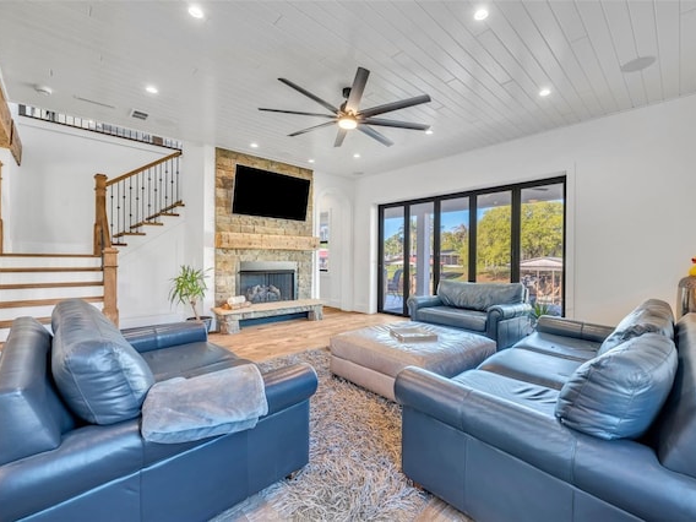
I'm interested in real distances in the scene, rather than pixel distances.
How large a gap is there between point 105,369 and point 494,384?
6.22 feet

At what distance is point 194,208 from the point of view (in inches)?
218

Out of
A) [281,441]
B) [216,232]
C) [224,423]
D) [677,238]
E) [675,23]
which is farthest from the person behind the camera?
[216,232]

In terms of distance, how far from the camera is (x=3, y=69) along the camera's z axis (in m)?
3.22

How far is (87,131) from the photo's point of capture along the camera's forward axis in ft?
18.2

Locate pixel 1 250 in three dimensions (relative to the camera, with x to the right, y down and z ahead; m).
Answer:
(-4.62, -0.14, 4.78)

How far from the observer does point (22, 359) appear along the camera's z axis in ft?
4.40

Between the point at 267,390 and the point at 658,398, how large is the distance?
1517 millimetres

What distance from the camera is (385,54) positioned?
2844 millimetres

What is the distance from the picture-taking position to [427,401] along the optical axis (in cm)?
155

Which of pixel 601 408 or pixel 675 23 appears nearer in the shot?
pixel 601 408

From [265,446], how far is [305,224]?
530 cm

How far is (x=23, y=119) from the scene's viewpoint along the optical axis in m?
5.10

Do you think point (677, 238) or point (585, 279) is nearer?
point (677, 238)

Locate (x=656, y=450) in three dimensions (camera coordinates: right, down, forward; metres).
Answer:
(1.01, 0.62, 1.06)

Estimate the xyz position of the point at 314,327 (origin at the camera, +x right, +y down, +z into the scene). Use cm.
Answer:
(-53, 109, 553)

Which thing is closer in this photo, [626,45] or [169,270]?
[626,45]

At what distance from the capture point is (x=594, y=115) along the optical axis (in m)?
3.94

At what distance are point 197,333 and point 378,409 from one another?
160 cm

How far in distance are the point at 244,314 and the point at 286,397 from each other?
12.9ft

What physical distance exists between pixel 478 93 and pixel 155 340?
380cm

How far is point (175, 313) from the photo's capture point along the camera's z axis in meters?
5.68

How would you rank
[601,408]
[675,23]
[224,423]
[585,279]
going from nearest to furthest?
[601,408] < [224,423] < [675,23] < [585,279]
